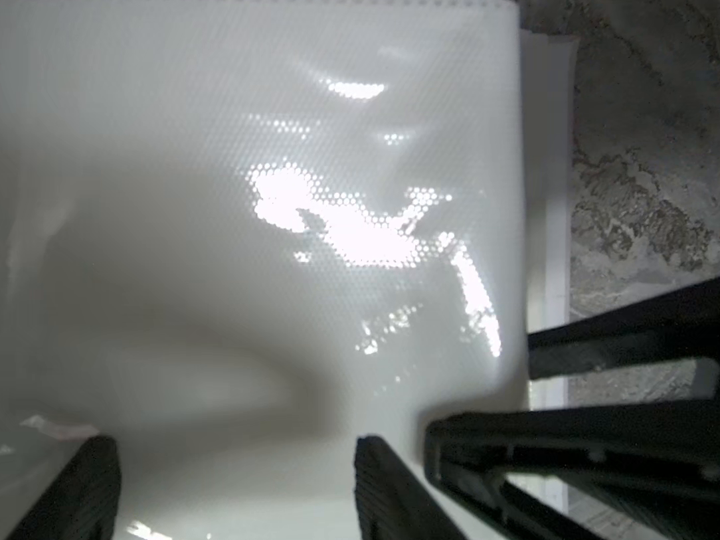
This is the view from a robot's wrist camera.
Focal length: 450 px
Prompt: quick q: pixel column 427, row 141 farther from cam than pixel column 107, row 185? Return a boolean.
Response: True

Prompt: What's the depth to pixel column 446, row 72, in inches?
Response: 4.1 in.

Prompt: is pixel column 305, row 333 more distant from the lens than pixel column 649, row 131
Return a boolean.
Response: False

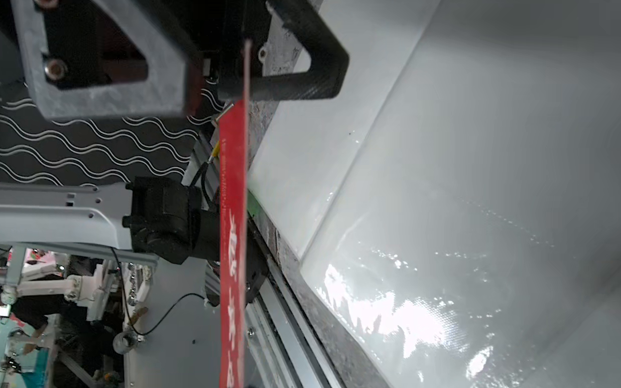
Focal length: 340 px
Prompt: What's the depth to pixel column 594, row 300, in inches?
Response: 7.2 in.

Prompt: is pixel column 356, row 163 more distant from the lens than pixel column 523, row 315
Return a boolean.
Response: True

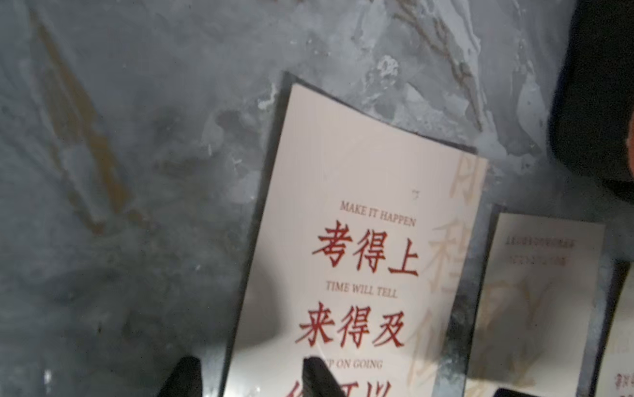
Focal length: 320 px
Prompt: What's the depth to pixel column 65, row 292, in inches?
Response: 2.8 in.

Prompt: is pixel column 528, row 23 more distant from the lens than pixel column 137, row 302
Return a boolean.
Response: True

